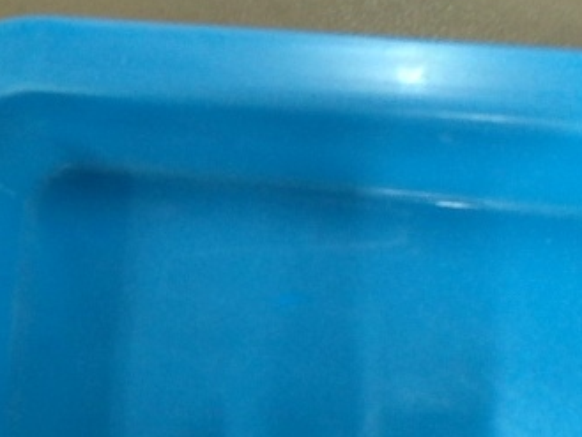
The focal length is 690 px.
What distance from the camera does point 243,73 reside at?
0.120 metres

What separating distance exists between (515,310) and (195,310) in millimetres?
68

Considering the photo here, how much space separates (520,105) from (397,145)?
0.073 feet

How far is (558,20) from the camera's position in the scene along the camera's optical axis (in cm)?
15.3

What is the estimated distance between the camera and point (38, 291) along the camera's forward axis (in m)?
0.149

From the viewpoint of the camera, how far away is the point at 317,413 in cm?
14.6

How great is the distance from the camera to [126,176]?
0.497 feet

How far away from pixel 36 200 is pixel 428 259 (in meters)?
0.087

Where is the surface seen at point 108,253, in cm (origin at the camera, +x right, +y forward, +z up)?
(-4.1, 15.1, -0.8)

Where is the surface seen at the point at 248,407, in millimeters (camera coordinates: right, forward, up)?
(-9, 147, -41)

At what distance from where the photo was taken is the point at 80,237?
15.1 cm

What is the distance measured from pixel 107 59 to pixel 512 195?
8.4 centimetres

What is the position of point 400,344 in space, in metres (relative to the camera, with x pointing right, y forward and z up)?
(0.023, 0.147, -0.027)

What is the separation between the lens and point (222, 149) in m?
0.140

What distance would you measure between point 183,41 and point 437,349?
0.264ft

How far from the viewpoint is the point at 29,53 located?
4.79 inches

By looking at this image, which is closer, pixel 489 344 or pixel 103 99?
pixel 103 99

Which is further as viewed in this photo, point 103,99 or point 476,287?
point 476,287

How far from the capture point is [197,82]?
12.0cm

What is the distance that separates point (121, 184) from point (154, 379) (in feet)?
0.144
